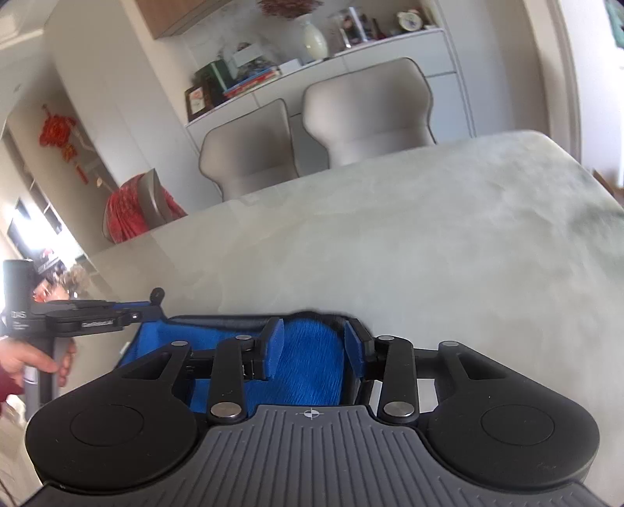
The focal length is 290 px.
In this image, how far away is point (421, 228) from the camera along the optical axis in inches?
11.13

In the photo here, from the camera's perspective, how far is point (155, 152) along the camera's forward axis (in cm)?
131.6

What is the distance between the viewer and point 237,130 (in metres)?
1.02

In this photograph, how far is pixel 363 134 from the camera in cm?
93.1

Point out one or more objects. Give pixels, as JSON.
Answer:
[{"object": "towel", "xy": [307, 358]}]

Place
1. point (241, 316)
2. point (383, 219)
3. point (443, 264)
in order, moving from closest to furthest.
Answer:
point (443, 264)
point (241, 316)
point (383, 219)

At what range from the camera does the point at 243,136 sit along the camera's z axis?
1017 mm

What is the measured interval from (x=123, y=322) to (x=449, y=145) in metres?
0.50

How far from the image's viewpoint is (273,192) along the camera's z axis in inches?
20.55

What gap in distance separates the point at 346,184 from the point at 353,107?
60.2cm

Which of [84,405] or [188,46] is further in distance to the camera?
[188,46]

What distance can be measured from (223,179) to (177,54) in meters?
0.85

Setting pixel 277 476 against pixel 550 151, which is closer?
pixel 277 476

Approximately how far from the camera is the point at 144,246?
0.64 meters

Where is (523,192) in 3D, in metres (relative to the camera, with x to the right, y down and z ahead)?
(0.229, -0.074, 0.255)

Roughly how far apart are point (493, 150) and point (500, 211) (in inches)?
6.34

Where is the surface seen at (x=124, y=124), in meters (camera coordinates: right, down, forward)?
(-1.038, -0.743, 1.225)

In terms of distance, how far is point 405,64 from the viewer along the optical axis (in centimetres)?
75.6
